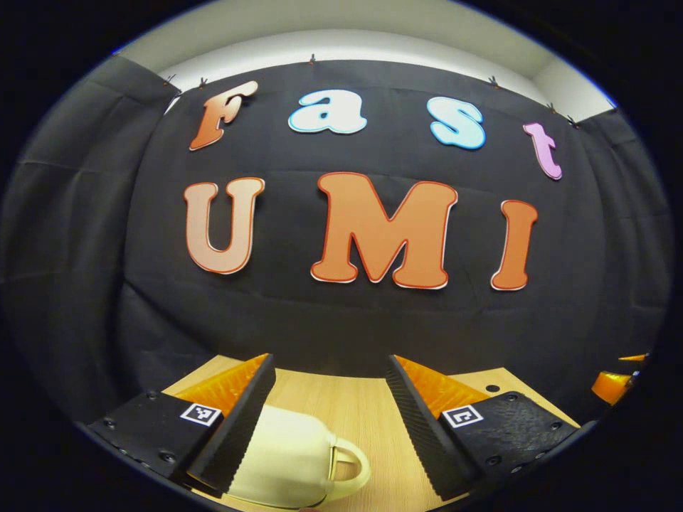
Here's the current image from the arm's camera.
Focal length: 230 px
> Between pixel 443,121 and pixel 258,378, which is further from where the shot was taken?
Pixel 443,121.
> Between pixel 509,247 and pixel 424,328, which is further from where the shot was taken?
Pixel 424,328.
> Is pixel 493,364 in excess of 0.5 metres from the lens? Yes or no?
No.
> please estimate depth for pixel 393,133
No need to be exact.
0.33 metres.
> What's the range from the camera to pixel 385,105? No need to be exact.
0.33 metres.
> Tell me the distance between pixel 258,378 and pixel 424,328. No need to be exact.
0.31 metres.
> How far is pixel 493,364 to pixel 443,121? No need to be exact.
0.48 metres.
